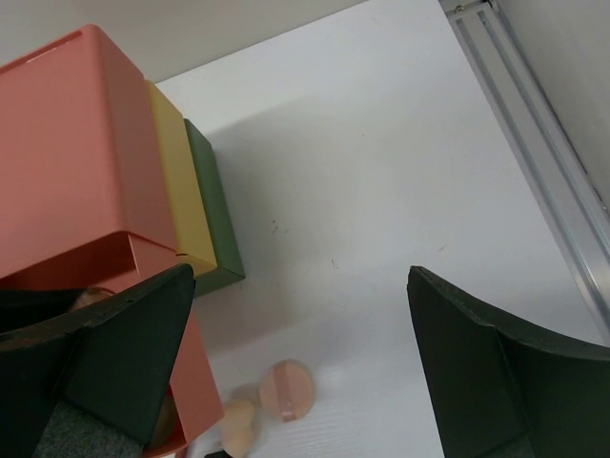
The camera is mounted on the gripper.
Please tell me the depth of the sponges located at x=286, y=388 as seen from the camera. A rough figure will do.
16 in
Report the depth value at the surface at x=332, y=221. A rough figure will do.
18 in
How far is the drawer box located at x=76, y=163 from me, looking through this camera? A rough figure will do.
11 in
